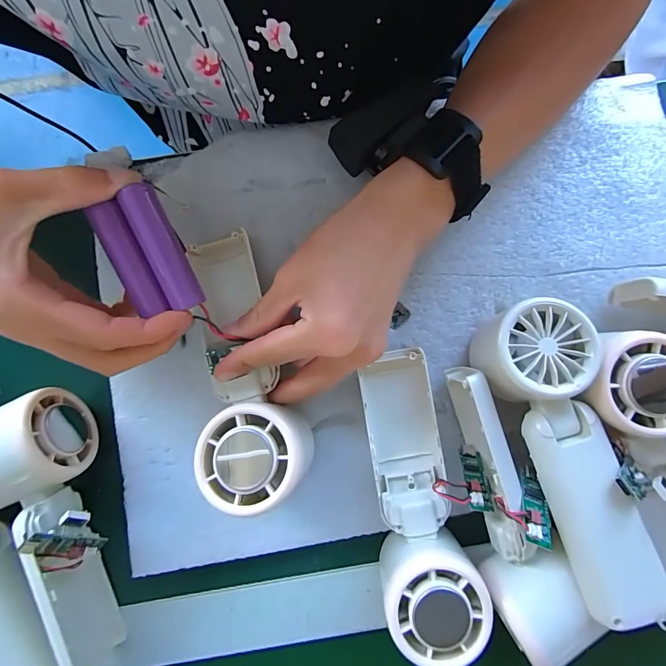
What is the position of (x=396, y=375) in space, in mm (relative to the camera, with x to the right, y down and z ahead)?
(43, 28, 257)

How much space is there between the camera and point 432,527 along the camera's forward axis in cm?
23.2

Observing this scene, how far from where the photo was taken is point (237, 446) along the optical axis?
0.21 meters

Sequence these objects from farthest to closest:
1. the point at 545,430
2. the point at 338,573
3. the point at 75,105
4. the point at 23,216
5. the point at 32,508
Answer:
1. the point at 75,105
2. the point at 338,573
3. the point at 32,508
4. the point at 545,430
5. the point at 23,216

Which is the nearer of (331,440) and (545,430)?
(545,430)

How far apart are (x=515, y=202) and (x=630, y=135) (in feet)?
0.32

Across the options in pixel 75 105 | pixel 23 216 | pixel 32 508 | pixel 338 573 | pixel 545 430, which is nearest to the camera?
pixel 23 216

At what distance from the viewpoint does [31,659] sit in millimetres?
233

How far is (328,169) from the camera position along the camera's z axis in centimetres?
26.0

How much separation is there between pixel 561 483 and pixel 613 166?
215 millimetres

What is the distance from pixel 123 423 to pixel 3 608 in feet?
0.37

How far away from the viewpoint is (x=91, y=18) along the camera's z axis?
0.597ft

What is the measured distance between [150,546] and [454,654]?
0.619 ft

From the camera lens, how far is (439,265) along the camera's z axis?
0.845 ft

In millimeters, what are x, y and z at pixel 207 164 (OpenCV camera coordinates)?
(-86, -117, 260)

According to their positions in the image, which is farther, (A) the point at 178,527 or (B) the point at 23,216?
(A) the point at 178,527

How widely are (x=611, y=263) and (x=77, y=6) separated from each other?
0.34 m

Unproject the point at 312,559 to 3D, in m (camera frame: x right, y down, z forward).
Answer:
(-0.014, 0.151, 0.268)

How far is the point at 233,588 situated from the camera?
267 mm

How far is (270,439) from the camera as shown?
205 mm

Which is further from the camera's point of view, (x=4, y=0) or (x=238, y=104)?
(x=238, y=104)

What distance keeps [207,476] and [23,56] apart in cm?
142.6

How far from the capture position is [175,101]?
0.24 m
